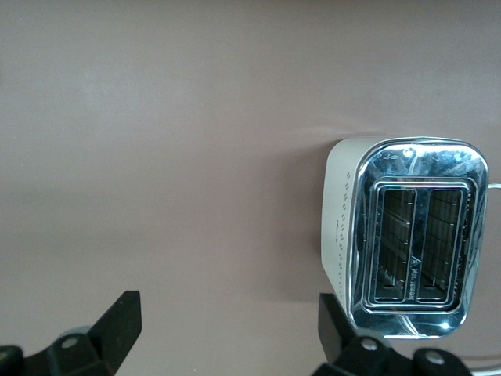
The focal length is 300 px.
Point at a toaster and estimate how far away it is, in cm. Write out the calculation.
Position in the image: (404, 203)
Edge pixels: (390, 337), (410, 138)
Size in pixels = sqrt((410 - 390)^2 + (337 - 138)^2) = 200 px
Real size ≈ 24.0 cm
Depth = focal length * real size / size in pixels = 300 * 24.0 / 200 = 36.0 cm
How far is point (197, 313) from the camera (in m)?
0.563
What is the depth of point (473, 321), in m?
0.557
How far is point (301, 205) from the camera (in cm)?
52.4
